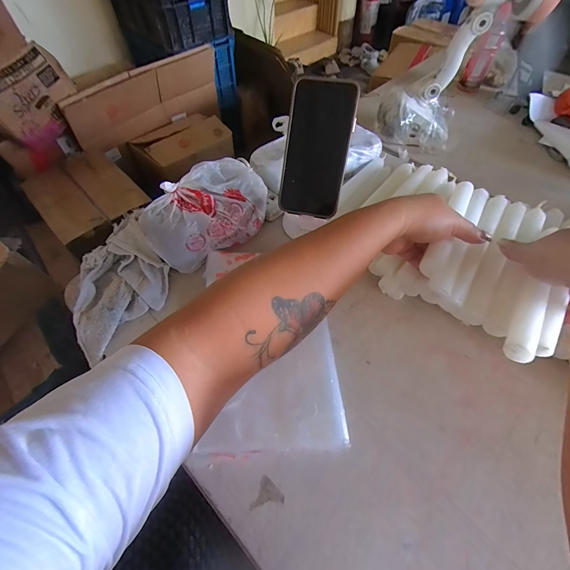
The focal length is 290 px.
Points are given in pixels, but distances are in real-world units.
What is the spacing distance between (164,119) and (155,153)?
0.40 meters

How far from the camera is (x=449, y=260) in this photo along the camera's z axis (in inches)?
12.06

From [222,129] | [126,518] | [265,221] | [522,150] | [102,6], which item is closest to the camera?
[126,518]

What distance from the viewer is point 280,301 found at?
0.23 meters

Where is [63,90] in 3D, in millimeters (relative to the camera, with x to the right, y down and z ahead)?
(-911, -799, 1198)

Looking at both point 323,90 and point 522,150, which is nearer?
point 323,90

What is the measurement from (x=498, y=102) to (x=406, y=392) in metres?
0.78

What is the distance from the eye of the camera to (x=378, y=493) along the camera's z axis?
0.27 m

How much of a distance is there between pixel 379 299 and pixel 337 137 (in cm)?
21.7

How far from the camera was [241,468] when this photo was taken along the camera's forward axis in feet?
0.94

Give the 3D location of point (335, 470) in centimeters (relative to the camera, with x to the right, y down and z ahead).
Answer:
(5.0, 18.1, 28.5)

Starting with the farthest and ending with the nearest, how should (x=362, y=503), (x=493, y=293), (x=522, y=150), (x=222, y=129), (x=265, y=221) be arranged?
(x=222, y=129) → (x=522, y=150) → (x=265, y=221) → (x=493, y=293) → (x=362, y=503)

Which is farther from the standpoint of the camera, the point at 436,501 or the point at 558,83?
the point at 558,83

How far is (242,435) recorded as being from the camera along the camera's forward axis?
30.0cm

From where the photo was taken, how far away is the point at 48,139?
3.995ft

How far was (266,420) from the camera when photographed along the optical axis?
305 millimetres

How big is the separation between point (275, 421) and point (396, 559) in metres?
0.15

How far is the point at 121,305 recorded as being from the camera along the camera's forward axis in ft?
1.25

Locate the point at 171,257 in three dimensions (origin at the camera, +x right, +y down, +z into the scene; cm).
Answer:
(-15.4, -3.8, 39.6)

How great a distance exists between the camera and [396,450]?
29.7cm

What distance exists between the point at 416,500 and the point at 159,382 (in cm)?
26.1

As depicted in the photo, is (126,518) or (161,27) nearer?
(126,518)

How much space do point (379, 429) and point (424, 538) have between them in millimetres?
90
